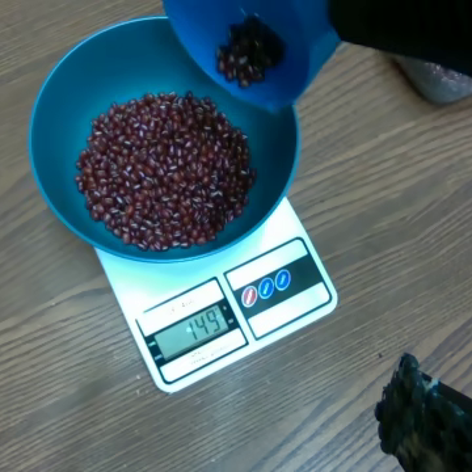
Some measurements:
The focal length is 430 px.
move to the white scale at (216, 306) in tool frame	Right 2.0 cm, then down 11.5 cm, then forward 19.4 cm
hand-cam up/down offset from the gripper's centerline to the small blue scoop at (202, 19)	Up 7.7 cm
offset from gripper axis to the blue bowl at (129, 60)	Left 4.4 cm, then up 5.1 cm
